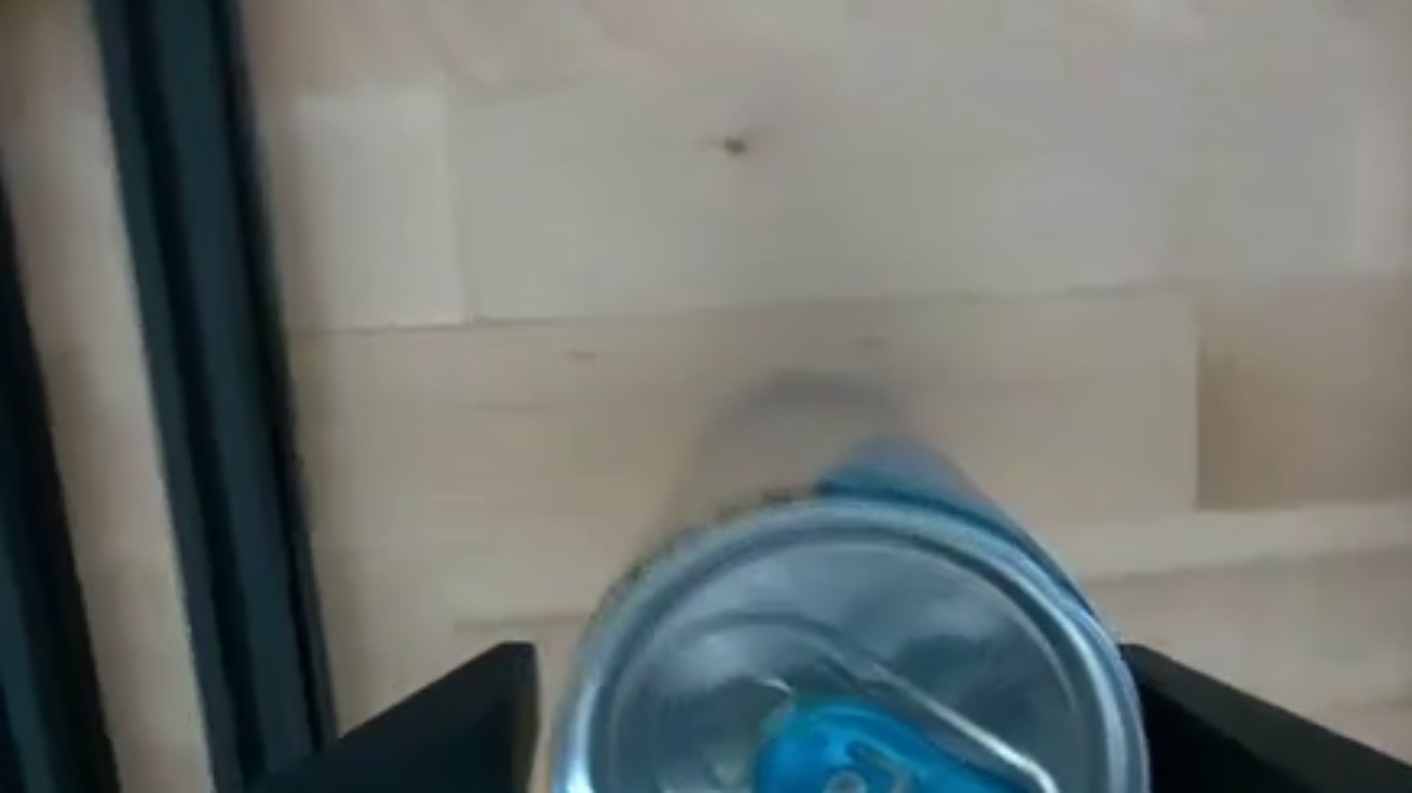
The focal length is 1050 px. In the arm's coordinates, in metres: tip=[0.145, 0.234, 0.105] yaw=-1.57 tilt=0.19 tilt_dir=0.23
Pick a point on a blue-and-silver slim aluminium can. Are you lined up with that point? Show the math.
Blue-and-silver slim aluminium can: pixel (853, 739)
Going straight down, the gripper lands at: (812, 686)
Error right in the picture ≈ 0.002 m
Error up in the picture ≈ 0.002 m
Picture right, in the arm's axes = (cos(yaw), sin(yaw)) = (cos(-1.57), sin(-1.57)) = (0.001, -1.000)
Picture up, in the arm's axes = (-sin(yaw), cos(yaw)) = (1.000, 0.001)
Move = error right × picture right + error up × picture up = 0.002 × (0.001, -1.000) + 0.002 × (1.000, 0.001) = (0.002, -0.002) m
Goal = tip + move = (0.145, 0.234) + (0.002, -0.002) = (0.147, 0.232) m
Length of the move = √(0.002² + (-0.002)²) = 0.003 m
Lined up (within 0.02 m)? 0.003 < 0.02, so yes
